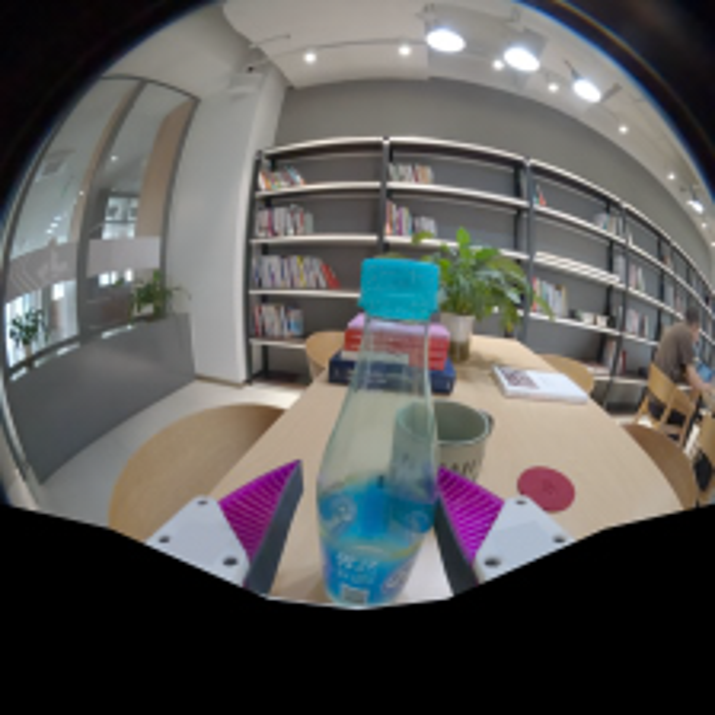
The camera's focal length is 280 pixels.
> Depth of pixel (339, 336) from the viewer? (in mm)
~1125 millimeters
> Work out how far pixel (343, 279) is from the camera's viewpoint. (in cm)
~221.9 centimeters
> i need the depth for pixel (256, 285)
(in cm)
~224.6 centimeters
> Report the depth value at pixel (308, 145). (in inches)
~66.5 inches
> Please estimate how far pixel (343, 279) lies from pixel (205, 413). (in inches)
~75.9 inches
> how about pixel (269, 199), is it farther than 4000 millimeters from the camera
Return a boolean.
false
